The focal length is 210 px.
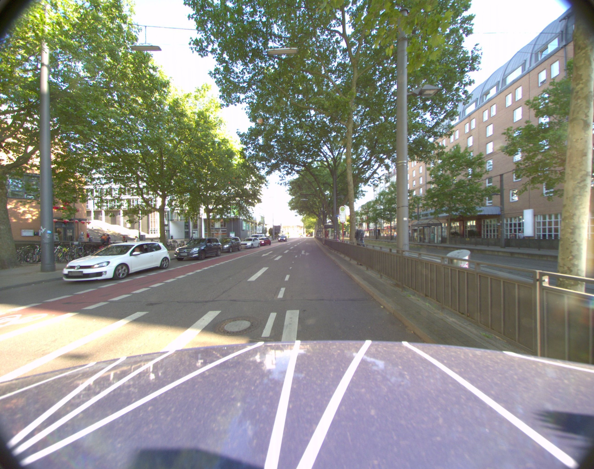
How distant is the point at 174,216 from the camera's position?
67.5m

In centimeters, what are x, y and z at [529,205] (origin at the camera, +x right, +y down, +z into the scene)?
(3030, -413, 2732)

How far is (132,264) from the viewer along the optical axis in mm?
8709

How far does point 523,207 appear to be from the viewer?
2805 cm

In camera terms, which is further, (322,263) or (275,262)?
(275,262)

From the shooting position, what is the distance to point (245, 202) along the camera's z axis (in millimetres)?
31344

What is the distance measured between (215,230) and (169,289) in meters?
56.8

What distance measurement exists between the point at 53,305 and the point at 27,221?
3609 centimetres

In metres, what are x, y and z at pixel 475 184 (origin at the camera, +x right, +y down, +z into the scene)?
(20.23, -5.89, 23.74)

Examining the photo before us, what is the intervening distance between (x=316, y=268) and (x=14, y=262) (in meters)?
15.5

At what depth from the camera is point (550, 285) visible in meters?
6.75

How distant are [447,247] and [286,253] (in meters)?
15.5

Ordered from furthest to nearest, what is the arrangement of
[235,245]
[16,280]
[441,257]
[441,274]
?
1. [235,245]
2. [441,257]
3. [16,280]
4. [441,274]

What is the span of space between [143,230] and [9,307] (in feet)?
223

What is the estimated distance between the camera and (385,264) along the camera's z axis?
5.91 m

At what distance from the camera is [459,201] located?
22.5m

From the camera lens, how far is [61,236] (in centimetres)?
3303

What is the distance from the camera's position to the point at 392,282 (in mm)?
5317

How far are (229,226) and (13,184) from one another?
1945 inches

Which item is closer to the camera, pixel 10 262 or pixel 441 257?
pixel 10 262

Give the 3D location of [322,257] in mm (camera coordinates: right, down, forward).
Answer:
(1734, 1480, 15073)

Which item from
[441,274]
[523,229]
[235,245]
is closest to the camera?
[441,274]

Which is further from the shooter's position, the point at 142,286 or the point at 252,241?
the point at 252,241
